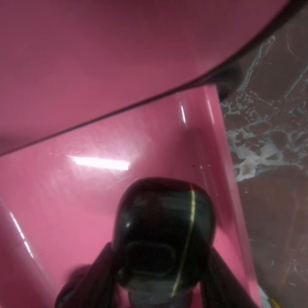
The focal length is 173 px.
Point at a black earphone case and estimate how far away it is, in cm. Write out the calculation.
Pixel: (165, 226)
Opposite edges: (113, 238), (210, 249)
Size in pixels = sqrt((210 - 113)^2 + (249 - 238)^2) = 98 px
Physical size ≈ 4.0 cm
Depth = focal length * physical size / size in pixels = 173 * 4.0 / 98 = 7.1 cm
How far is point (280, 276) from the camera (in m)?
0.166
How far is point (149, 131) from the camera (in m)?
0.110
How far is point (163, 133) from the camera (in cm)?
11.0
